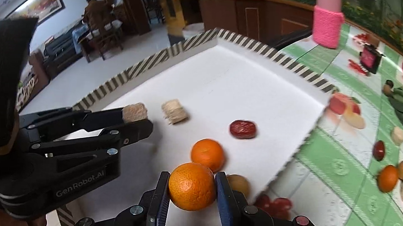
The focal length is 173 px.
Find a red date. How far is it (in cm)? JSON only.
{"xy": [242, 129], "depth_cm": 16.8}
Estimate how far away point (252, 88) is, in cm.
21.8
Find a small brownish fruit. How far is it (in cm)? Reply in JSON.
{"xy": [238, 183], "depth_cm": 13.0}
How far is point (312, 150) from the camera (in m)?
0.15
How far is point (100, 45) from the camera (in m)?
2.53
